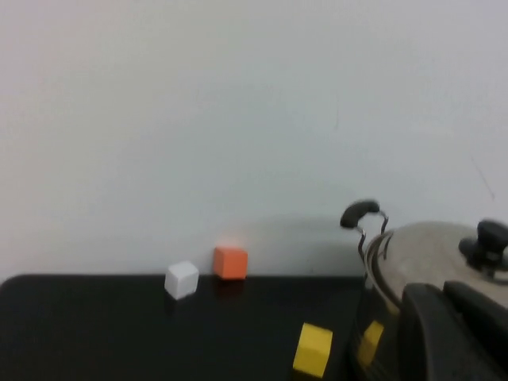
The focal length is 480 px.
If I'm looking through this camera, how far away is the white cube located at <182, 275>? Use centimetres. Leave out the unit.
62.1
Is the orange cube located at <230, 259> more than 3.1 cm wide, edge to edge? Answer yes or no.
yes
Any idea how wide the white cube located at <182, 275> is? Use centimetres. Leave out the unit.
4.8
